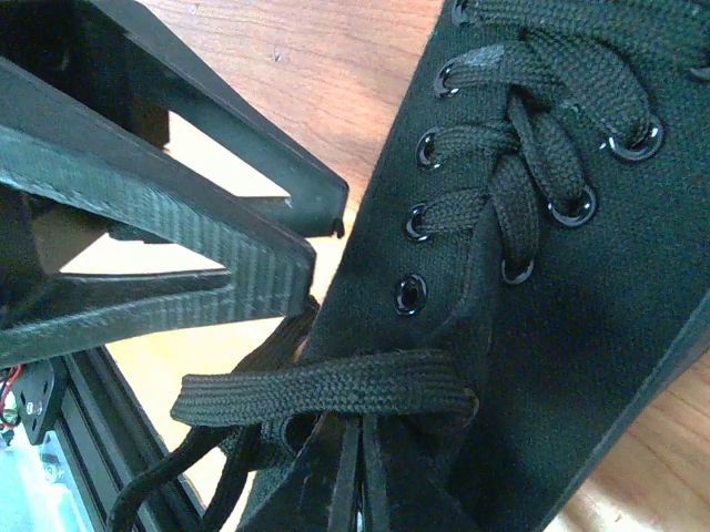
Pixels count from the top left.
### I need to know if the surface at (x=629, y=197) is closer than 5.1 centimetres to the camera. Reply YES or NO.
NO

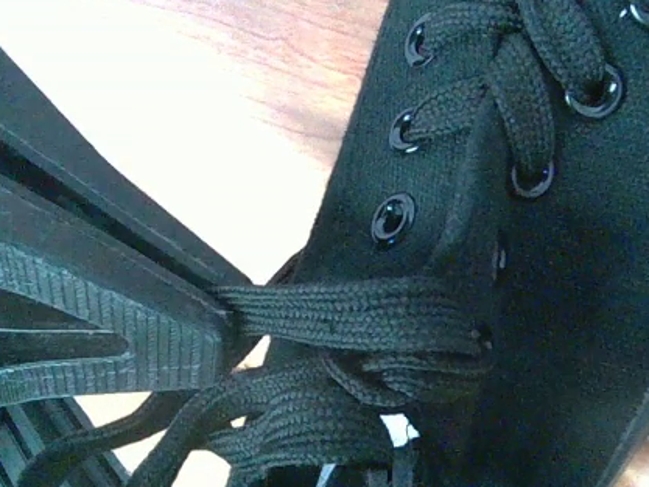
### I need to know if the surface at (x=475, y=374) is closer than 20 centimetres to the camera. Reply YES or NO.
YES

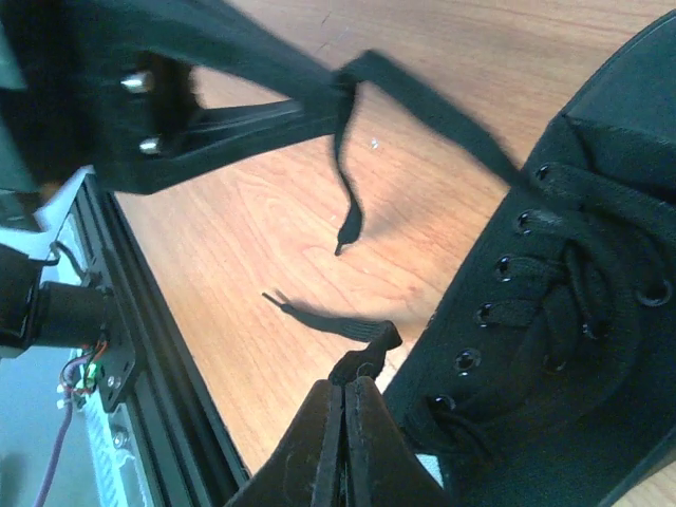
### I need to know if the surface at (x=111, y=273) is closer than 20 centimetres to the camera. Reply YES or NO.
NO

